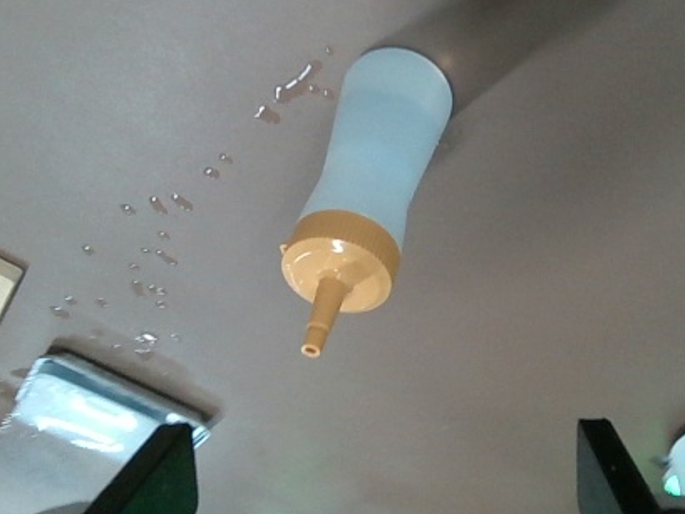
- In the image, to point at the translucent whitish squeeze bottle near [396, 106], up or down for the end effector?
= up
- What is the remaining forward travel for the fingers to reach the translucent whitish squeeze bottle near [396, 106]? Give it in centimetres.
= 20.9
